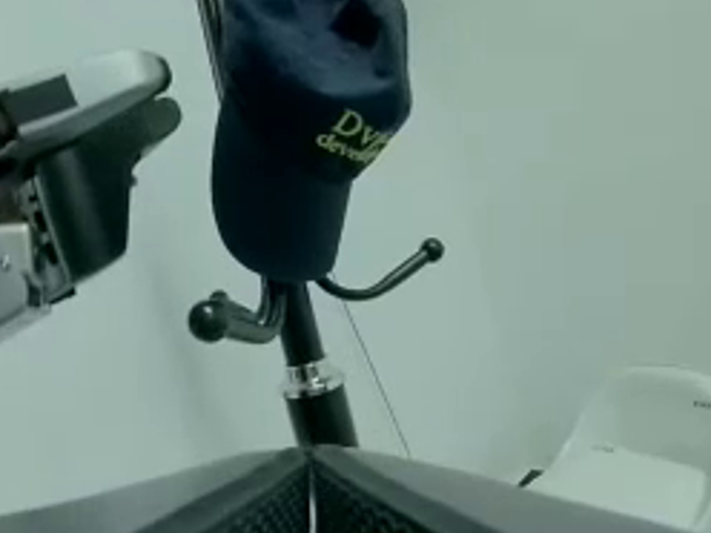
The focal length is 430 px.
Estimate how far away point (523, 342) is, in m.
1.35
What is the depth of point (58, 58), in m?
0.80
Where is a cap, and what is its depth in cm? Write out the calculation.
Location: (313, 12)
Opposite edges: (223, 81), (409, 91)
Size in pixels = sqrt((409 - 223)^2 + (91 - 81)^2) = 186 px
Physical size: about 11.3 cm
Distance from the camera = focal length * physical size / size in pixels = 430 * 11.3 / 186 = 26.1 cm
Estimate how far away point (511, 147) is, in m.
1.29
